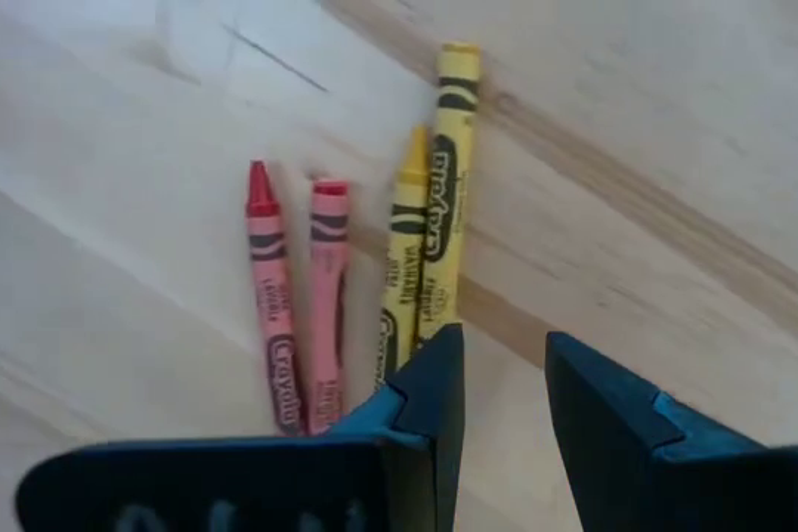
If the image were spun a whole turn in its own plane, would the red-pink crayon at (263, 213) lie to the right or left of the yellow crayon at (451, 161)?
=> left
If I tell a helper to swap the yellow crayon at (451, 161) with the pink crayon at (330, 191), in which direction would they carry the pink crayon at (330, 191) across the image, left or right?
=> right
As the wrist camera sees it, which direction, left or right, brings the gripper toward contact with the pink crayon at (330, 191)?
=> left
